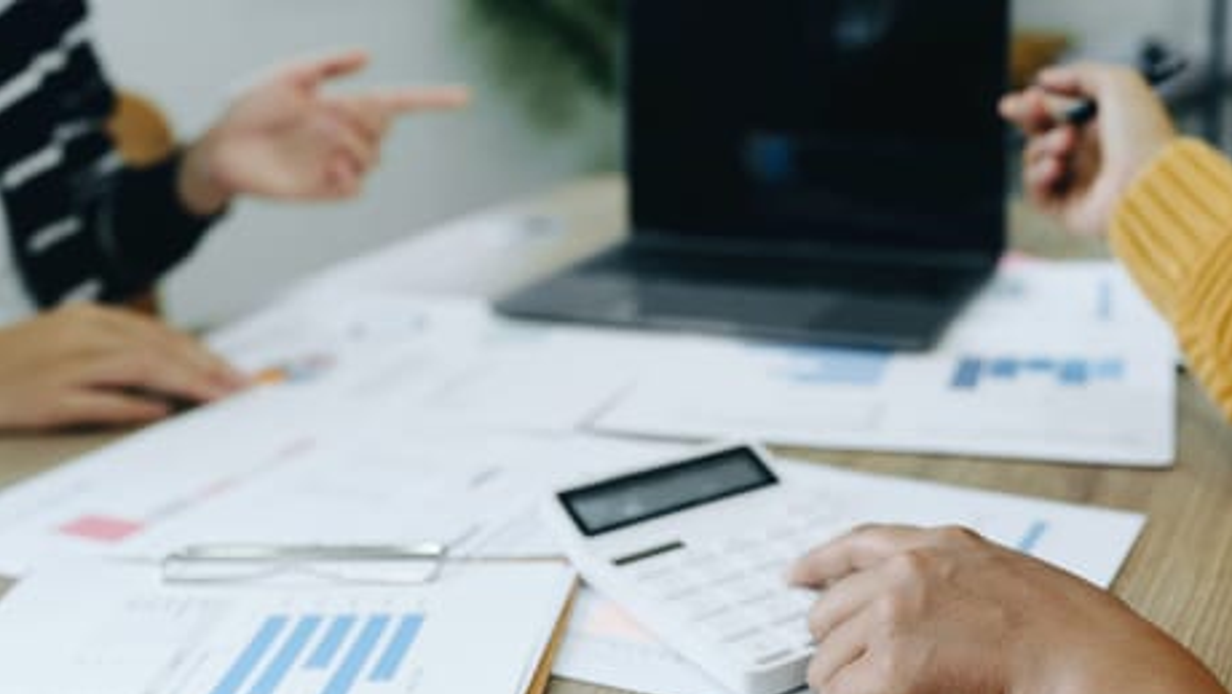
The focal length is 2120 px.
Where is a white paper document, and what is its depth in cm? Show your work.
Position in the image: (890, 502)
Edges: (558, 673), (1142, 518)
Size in pixels = √((1142 − 558)² + (673 − 518)²) = 604 px
Physical size ≈ 25.2 cm
Depth = focal length × physical size ÷ size in pixels = 2120 × 25.2 ÷ 604 = 88.5 cm
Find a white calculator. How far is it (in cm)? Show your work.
Position in the image: (705, 558)
Edges: (585, 483), (812, 644)
Size in pixels = √((812 − 585)² + (644 − 483)²) = 278 px
Physical size ≈ 11.3 cm
Depth = focal length × physical size ÷ size in pixels = 2120 × 11.3 ÷ 278 = 86.2 cm
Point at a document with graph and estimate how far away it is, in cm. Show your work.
Position in the image: (944, 395)
Edges: (601, 416), (1174, 363)
Size in pixels = √((1174 − 601)² + (416 − 363)²) = 575 px
Physical size ≈ 29.4 cm
Depth = focal length × physical size ÷ size in pixels = 2120 × 29.4 ÷ 575 = 108.4 cm
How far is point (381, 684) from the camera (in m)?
0.80
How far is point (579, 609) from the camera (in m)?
0.86
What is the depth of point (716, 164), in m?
1.38
